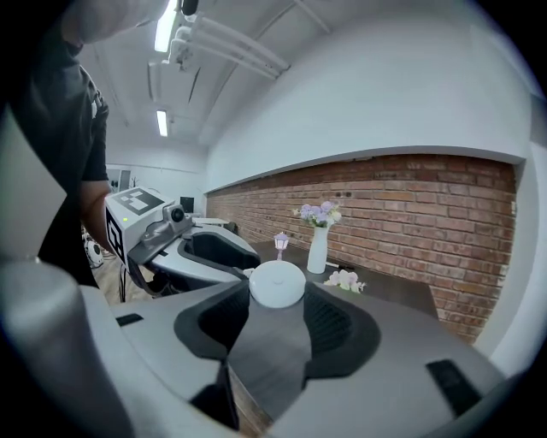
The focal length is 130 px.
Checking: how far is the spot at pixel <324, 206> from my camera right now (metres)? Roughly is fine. 0.57 m
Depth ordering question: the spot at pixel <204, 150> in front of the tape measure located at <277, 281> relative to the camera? no
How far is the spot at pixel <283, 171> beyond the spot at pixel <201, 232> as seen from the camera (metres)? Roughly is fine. 1.00 m
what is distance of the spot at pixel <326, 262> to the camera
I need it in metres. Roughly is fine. 0.73 m
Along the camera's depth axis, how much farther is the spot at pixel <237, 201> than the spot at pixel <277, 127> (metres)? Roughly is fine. 0.96 m
